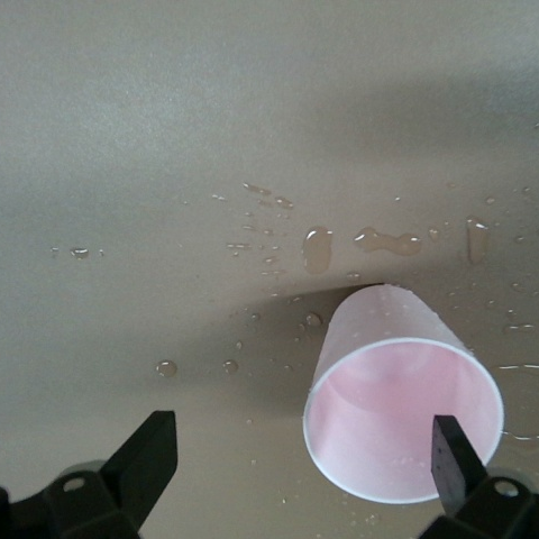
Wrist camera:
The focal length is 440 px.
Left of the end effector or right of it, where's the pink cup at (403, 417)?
right
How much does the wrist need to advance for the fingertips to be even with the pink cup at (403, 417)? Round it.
5cm
